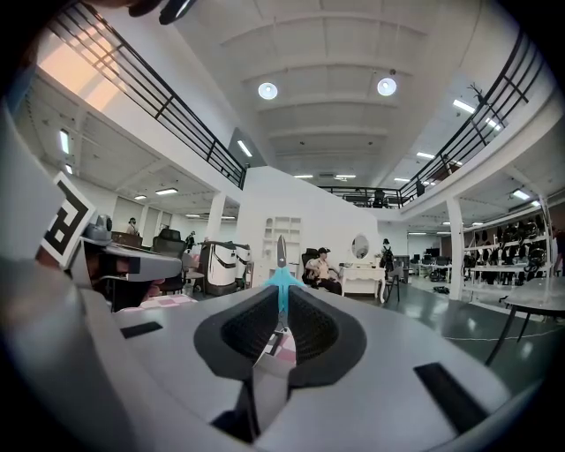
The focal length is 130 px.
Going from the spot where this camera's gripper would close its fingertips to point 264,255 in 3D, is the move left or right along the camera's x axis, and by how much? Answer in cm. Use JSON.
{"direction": "left", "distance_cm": 45.9}

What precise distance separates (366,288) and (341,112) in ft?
18.762

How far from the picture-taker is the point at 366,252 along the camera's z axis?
2819mm

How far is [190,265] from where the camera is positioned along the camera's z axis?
2.143 m

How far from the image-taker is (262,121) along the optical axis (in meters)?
4.722

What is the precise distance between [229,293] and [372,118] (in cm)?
702.1

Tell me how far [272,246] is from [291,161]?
5.399 metres

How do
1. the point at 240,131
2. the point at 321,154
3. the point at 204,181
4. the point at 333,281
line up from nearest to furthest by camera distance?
the point at 333,281, the point at 204,181, the point at 240,131, the point at 321,154

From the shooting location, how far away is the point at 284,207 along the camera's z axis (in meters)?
3.545

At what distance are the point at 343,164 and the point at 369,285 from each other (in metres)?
5.988

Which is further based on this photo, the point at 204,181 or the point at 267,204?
the point at 267,204

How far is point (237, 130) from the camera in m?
4.419

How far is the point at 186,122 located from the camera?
2.256 meters

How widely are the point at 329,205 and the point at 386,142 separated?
14.465 ft

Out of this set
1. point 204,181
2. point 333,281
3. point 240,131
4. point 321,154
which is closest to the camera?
point 333,281

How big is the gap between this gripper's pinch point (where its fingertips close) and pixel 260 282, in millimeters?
3011

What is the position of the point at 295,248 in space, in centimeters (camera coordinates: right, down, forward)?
(29.8, 64.1, 321.3)

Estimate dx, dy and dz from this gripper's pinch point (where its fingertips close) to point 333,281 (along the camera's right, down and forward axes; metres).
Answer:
(0.947, 1.053, 2.206)

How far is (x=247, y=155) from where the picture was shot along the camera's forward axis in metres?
5.751

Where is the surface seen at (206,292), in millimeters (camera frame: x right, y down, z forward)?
(-1452, 1335, 2172)

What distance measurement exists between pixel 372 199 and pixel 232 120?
18.825 ft

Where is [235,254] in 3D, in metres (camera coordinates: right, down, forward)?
(-0.991, 0.678, 2.665)

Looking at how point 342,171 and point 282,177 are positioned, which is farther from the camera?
point 342,171

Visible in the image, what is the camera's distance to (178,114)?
1.979 m

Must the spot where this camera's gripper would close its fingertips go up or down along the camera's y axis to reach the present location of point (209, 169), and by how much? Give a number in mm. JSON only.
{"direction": "up", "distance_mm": 1307}

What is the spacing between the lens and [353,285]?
2.713m
